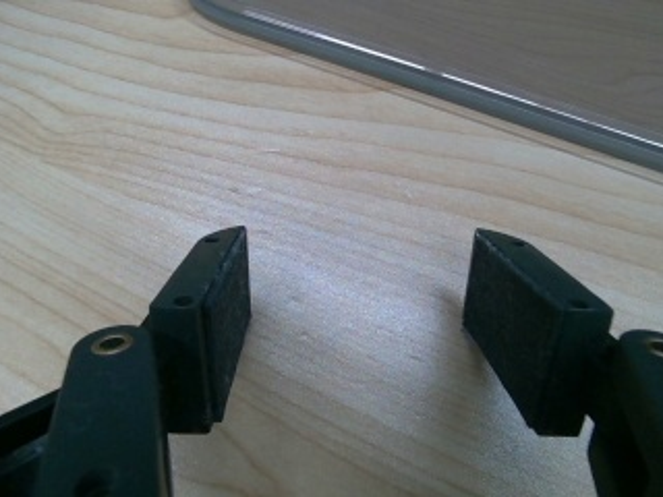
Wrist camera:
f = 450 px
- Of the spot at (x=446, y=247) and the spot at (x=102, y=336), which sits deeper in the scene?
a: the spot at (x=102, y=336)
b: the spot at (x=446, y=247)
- b
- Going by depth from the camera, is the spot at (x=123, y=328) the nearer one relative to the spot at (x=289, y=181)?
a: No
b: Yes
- b
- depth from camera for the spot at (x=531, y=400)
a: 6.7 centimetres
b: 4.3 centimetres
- a
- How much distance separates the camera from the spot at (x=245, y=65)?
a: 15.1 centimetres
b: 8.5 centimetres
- a
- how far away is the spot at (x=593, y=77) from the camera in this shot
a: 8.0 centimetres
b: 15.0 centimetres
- b
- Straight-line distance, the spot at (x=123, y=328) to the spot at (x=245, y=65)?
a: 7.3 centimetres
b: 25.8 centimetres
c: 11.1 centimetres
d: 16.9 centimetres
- c
